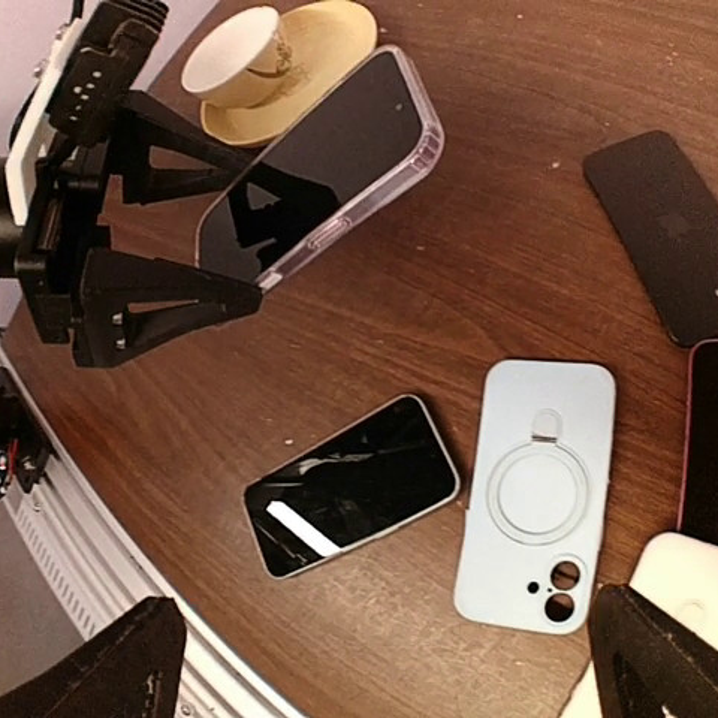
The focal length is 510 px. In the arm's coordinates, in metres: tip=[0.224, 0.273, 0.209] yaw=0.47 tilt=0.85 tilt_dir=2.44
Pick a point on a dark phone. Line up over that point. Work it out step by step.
Dark phone: pixel (706, 290)
Where the gripper would land: (525, 563)
Offset right in the picture ≈ 0.126 m
Offset up in the picture ≈ 0.139 m
Picture right, in the arm's axes = (cos(yaw), sin(yaw)) = (cos(0.47), sin(0.47)) = (0.892, 0.453)
Picture up, in the arm's axes = (-sin(yaw), cos(yaw)) = (-0.453, 0.892)
Move = offset right * picture right + offset up * picture up = 0.126 * (0.892, 0.453) + 0.139 * (-0.453, 0.892) = (0.049, 0.181) m
New position = tip + move = (0.224, 0.273) + (0.049, 0.181) = (0.273, 0.454) m
Length of the move = sqrt(0.049^2 + 0.181^2) = 0.188 m
Lined up to begin with (within 0.02 m)? 0.188 >= 0.02, so no
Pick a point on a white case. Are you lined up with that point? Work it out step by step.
White case: pixel (543, 452)
Where the gripper would land: (525, 563)
Offset right in the picture ≈ 0.015 m
Offset up in the picture ≈ 0.060 m
Picture right, in the arm's axes = (cos(yaw), sin(yaw)) = (cos(0.47), sin(0.47)) = (0.892, 0.453)
Picture up, in the arm's axes = (-sin(yaw), cos(yaw)) = (-0.453, 0.892)
Move = offset right * picture right + offset up * picture up = 0.015 * (0.892, 0.453) + 0.060 * (-0.453, 0.892) = (-0.014, 0.060) m
New position = tip + move = (0.224, 0.273) + (-0.014, 0.060) = (0.210, 0.333) m
Length of the move = sqrt((-0.014)^2 + 0.060^2) = 0.062 m
Lined up (within 0.02 m)? 0.062 >= 0.02, so no
